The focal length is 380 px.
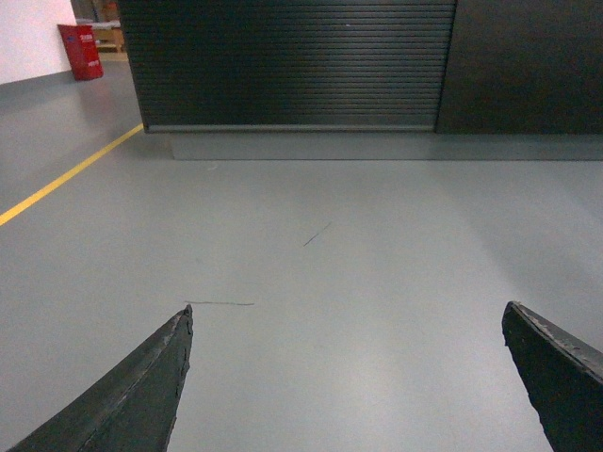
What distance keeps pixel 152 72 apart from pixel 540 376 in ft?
6.139

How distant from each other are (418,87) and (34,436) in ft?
5.885

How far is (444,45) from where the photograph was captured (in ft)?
5.109

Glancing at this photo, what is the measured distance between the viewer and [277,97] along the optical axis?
5.501 ft

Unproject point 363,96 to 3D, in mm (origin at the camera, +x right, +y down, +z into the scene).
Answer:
(240, -609, 1666)

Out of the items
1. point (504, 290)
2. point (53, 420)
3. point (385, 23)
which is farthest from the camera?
point (385, 23)

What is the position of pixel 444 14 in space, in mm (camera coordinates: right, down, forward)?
(542, -881, 1503)

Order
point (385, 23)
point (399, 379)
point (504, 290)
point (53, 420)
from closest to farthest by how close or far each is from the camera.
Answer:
point (53, 420) < point (399, 379) < point (504, 290) < point (385, 23)

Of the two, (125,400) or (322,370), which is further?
(322,370)

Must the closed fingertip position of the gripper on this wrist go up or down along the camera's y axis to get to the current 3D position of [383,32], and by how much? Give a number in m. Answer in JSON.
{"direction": "up", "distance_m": 0.850}

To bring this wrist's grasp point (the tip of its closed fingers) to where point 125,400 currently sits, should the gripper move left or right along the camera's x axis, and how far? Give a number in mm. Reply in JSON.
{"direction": "left", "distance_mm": 43}

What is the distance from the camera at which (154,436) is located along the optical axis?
8.2cm

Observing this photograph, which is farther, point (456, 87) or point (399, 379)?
point (456, 87)

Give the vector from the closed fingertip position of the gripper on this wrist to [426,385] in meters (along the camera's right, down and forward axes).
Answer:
(0.230, 0.286, 0.667)

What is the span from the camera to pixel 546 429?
0.276 ft

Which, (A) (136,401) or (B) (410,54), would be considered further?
(B) (410,54)

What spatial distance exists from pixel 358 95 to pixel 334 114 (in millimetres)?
130

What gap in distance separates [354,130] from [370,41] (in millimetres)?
372

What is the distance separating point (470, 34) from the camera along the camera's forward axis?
59.92 inches

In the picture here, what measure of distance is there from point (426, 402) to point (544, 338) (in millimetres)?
745

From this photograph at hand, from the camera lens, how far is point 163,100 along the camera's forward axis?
169.6 cm

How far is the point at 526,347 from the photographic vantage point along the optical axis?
0.293 feet

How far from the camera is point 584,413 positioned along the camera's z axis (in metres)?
0.074

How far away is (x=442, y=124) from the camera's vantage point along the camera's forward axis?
1.702 meters

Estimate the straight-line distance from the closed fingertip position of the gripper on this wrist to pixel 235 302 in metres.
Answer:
0.912

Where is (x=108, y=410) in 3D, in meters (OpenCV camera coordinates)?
(-0.036, 0.032, 0.068)

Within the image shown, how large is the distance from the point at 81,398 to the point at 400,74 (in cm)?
176.1
